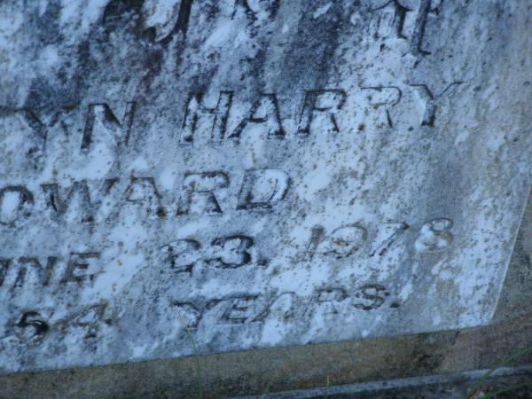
<question>What's the real length of the carved letter located at column 78, row 194, longest dimension? A rough figure will do.</question>
<answer>3 centimetres.</answer>
<question>How far is the carved letter located at column 78, row 194 from where the picture was taken? A rough figure will do.</question>
<answer>56 centimetres.</answer>
